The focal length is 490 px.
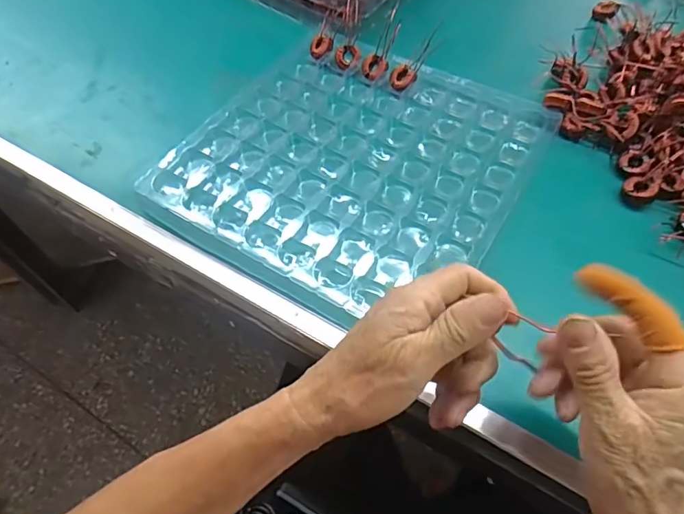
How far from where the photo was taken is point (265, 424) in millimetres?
272

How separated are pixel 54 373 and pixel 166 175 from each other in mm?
885

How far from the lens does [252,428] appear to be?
0.900 ft

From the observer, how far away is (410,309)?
0.847ft

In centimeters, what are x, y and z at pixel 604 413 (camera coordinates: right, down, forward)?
(12.8, 7.6, 23.7)

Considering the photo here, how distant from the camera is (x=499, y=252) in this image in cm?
39.2

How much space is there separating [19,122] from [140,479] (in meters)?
0.40

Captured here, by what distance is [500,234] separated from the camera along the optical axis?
39.1 centimetres

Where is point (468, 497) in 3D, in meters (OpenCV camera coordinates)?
(0.112, 0.212, 0.427)

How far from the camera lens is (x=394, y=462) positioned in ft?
1.49

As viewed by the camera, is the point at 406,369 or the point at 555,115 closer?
the point at 406,369

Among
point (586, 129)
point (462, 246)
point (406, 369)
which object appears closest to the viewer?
point (406, 369)

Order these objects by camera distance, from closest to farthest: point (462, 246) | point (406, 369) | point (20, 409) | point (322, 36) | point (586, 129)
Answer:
point (406, 369)
point (462, 246)
point (586, 129)
point (322, 36)
point (20, 409)

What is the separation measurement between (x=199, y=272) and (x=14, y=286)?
101.4 centimetres

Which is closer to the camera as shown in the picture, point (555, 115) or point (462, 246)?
point (462, 246)

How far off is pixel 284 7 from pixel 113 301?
2.853ft

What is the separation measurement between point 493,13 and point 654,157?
1.045 ft

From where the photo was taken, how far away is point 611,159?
1.465 ft

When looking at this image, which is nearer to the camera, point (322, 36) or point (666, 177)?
point (666, 177)

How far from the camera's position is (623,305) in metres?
0.26

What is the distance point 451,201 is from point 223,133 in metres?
0.23

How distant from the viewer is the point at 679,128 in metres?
0.42

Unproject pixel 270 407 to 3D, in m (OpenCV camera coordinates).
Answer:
(-0.041, 0.085, 0.276)
